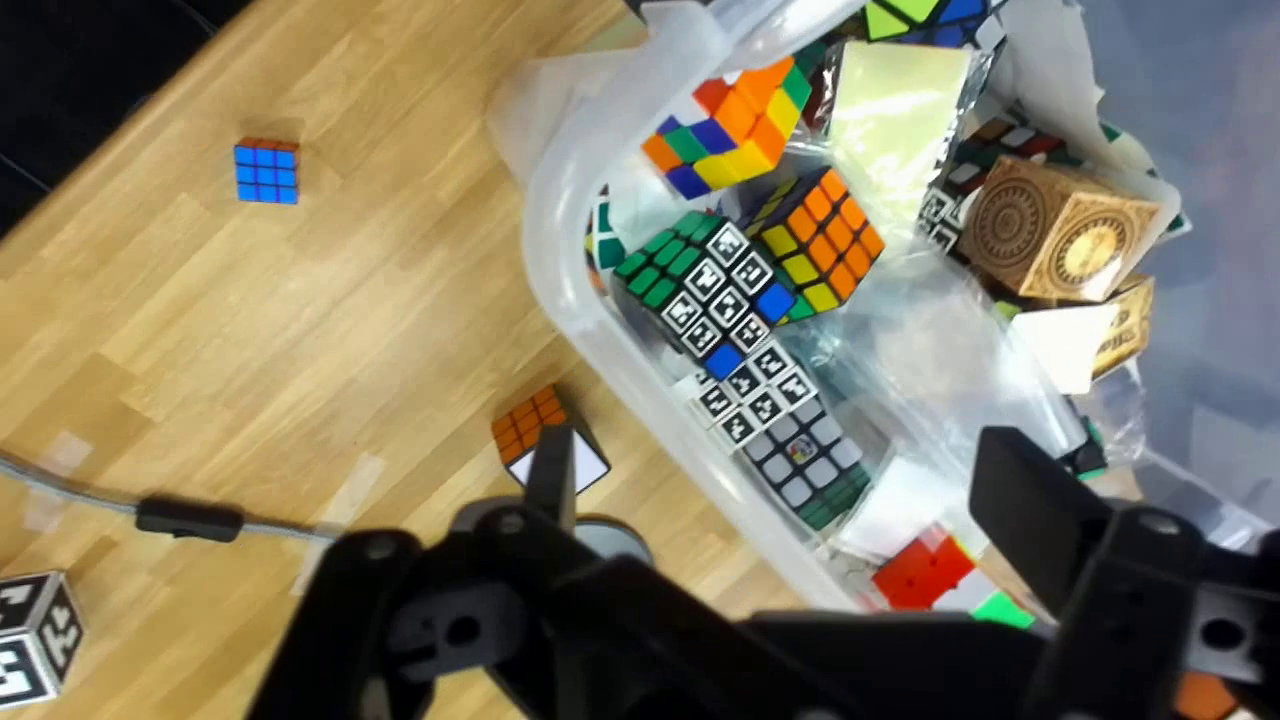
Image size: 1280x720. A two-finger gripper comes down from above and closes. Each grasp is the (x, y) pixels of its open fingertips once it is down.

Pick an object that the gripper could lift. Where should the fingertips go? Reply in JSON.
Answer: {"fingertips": [[171, 542], [224, 481]]}

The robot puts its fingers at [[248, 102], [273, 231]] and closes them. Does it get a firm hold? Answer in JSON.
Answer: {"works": true}

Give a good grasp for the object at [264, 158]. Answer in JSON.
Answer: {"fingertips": [[215, 171], [320, 166]]}

